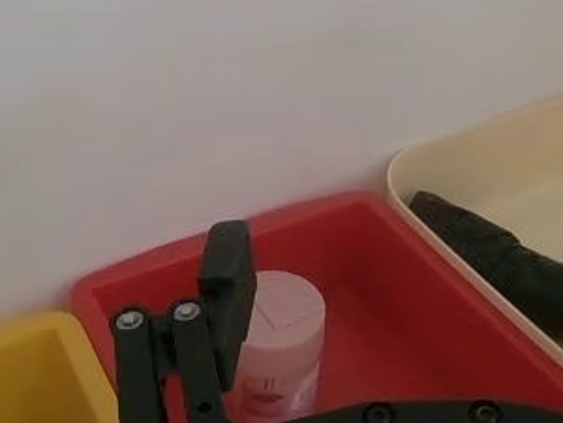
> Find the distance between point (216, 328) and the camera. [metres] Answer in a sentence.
In camera coordinates, point (216, 328) has a depth of 0.158 m.
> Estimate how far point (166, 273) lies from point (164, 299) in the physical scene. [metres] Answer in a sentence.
Point (164, 299) and point (166, 273) are 0.015 m apart.
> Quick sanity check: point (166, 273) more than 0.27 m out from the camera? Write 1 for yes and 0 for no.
1
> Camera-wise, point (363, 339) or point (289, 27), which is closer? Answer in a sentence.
Between point (363, 339) and point (289, 27), the one that comes first in depth is point (289, 27).
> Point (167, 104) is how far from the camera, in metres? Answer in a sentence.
The distance from the camera to point (167, 104) comes out to 0.355 m.
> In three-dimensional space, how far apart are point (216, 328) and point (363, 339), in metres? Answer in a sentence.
The distance separating point (216, 328) and point (363, 339) is roughly 0.309 m.
